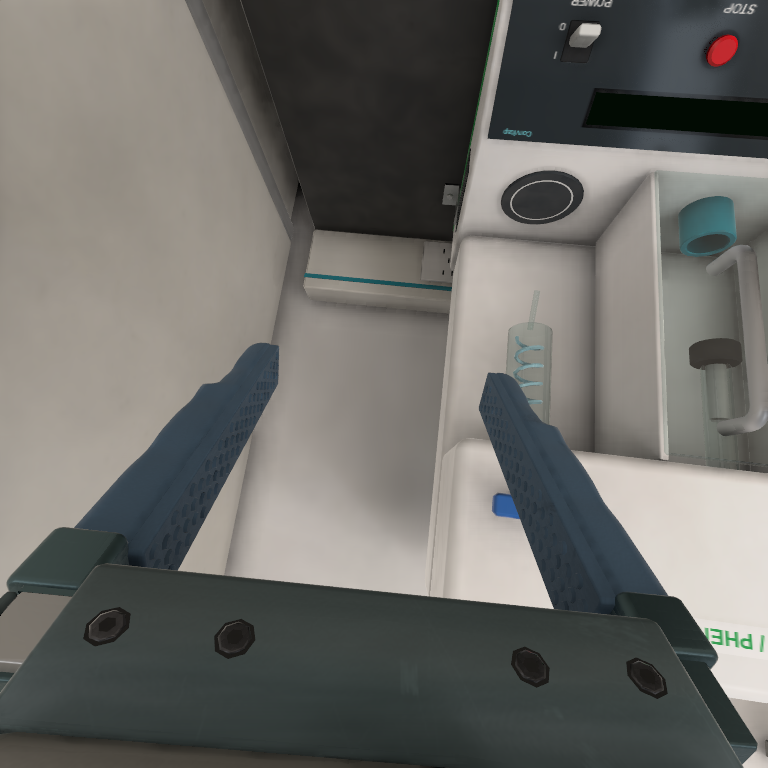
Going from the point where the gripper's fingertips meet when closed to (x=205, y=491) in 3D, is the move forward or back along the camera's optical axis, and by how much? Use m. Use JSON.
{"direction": "back", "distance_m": 0.068}

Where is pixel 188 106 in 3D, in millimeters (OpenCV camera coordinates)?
(-189, -268, 411)

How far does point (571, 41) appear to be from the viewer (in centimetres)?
32.8

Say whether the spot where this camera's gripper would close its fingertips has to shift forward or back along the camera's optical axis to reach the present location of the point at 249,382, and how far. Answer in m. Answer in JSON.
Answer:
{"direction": "back", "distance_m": 0.036}

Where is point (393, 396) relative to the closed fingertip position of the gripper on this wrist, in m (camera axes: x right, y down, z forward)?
(0.016, 0.023, 0.519)

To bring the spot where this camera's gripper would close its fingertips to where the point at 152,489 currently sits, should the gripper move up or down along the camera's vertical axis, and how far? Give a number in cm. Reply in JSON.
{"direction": "down", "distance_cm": 2.4}

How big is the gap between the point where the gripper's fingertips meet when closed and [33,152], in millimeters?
270

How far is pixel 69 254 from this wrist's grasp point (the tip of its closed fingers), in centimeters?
26.5

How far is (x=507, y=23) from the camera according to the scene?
0.333 meters

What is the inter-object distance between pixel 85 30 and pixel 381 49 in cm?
25.0

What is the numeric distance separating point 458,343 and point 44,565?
460mm

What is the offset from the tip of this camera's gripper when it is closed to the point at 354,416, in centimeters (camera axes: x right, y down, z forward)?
(-4.7, 5.5, 51.3)

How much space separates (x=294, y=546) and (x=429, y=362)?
35.4 centimetres

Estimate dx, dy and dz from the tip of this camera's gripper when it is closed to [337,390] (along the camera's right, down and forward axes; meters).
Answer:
(-0.075, 0.013, 0.525)

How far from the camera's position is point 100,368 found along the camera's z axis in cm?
33.4

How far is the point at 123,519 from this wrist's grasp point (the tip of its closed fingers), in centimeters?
10.6

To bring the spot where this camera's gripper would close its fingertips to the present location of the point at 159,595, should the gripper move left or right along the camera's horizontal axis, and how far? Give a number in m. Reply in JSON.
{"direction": "left", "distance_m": 0.028}

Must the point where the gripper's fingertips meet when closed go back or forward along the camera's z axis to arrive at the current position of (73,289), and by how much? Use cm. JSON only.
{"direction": "forward", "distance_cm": 13.2}

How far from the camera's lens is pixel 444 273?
0.677m

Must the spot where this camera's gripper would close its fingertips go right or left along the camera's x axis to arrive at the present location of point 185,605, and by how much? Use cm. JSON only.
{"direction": "left", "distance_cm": 2.5}
